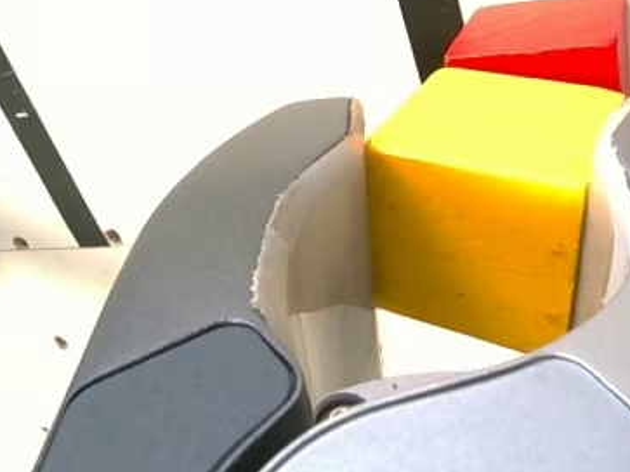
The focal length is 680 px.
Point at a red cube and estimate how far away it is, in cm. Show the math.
Pixel: (549, 40)
Edge pixels: (452, 42), (625, 42)
Size in the image = 625 - 452 = 173 px
True size ≈ 4.2 cm
Depth = focal length × true size / size in the image = 680 × 4.2 / 173 = 16.5 cm
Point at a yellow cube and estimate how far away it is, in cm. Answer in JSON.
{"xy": [479, 200], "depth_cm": 10.5}
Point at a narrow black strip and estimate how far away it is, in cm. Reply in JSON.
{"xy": [4, 98], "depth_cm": 28.7}
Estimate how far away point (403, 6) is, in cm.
20.4
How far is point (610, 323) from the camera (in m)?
0.065
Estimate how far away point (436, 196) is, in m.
0.108
